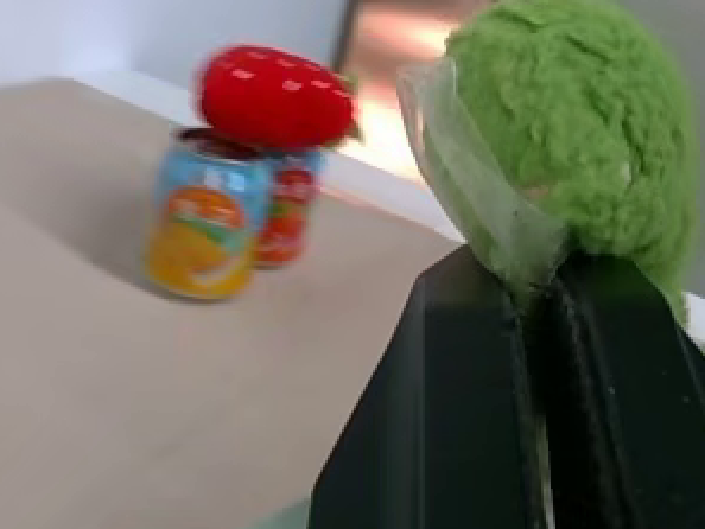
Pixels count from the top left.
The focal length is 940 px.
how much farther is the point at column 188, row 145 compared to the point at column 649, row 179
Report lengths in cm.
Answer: Roughly 43.1 centimeters
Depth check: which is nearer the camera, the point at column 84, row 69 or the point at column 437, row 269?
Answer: The point at column 437, row 269
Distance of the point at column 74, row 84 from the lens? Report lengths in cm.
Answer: Roughly 82.5 centimeters
